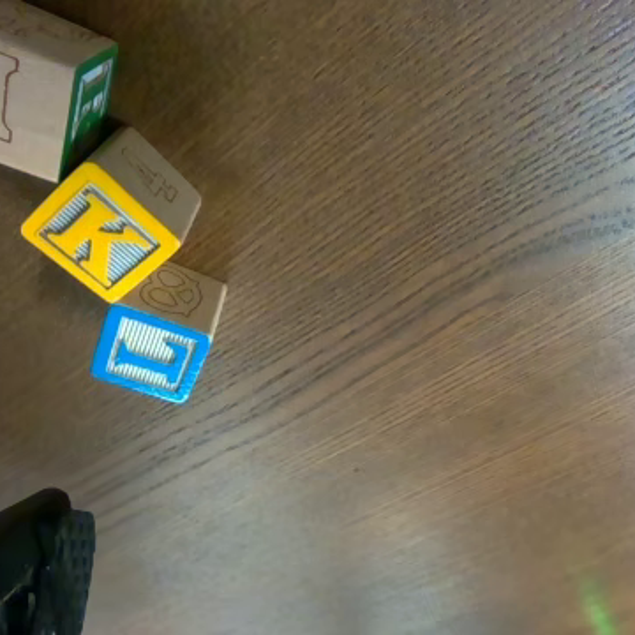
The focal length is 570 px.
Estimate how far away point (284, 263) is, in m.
0.189
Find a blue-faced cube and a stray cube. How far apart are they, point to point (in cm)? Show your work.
Blue-faced cube: pixel (156, 341), depth ≈ 16.7 cm
Stray cube: pixel (18, 67), depth ≈ 12.2 cm
Offset across the image ≈ 6.3 cm
Depth offset = 16.7 - 12.2 = 4.5 cm
Total distance = √(offset across the image² + depth offset²) = √(6.3² + 4.5²) = 7.7 cm
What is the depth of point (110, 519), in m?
0.263
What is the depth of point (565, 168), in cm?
17.4
